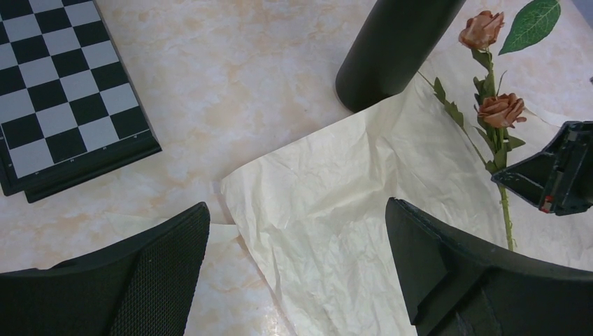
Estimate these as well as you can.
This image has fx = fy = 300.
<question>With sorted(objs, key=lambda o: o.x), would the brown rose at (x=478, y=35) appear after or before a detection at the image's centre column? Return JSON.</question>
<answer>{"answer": "after"}</answer>
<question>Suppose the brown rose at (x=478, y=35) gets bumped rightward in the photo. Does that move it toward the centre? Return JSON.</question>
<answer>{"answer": "no"}</answer>
